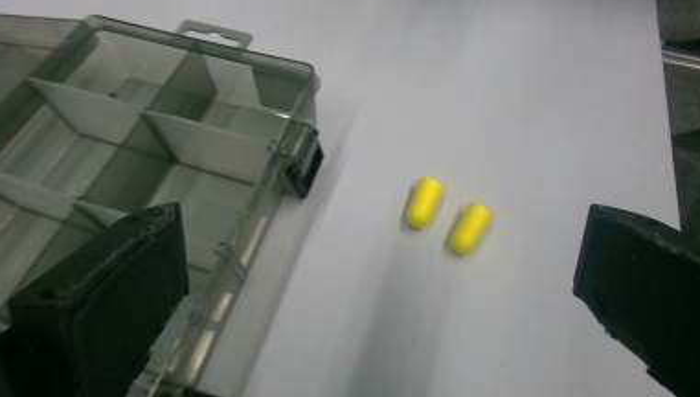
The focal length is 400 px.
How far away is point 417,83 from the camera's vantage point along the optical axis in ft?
0.782

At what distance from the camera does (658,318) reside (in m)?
0.071

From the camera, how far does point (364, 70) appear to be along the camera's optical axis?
9.56 inches

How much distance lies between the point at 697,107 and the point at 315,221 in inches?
51.20

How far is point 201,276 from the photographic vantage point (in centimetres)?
17.7

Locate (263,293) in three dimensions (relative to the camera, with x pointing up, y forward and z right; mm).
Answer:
(-42, 177, -38)

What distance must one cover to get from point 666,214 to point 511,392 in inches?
4.82

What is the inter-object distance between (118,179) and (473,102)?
0.189 meters

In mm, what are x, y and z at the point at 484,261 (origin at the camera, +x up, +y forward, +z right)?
(-29, 185, 62)

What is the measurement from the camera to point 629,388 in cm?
16.1

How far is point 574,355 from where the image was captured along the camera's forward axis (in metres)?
0.167

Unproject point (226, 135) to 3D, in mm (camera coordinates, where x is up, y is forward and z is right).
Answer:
(27, 168, -52)

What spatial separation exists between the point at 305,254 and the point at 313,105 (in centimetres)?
7.5

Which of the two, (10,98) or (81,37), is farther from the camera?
(81,37)

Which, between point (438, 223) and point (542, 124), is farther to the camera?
point (542, 124)

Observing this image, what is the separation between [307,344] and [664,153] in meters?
0.213

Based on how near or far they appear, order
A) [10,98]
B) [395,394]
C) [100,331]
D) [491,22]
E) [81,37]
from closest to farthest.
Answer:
1. [100,331]
2. [395,394]
3. [10,98]
4. [81,37]
5. [491,22]

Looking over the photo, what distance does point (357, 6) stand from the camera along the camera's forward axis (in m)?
0.272

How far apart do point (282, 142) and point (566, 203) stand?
0.144m

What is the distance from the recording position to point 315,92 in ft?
0.622

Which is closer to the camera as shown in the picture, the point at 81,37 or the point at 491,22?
the point at 81,37

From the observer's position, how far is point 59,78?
0.641ft

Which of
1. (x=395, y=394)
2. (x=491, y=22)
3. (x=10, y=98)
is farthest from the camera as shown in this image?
(x=491, y=22)
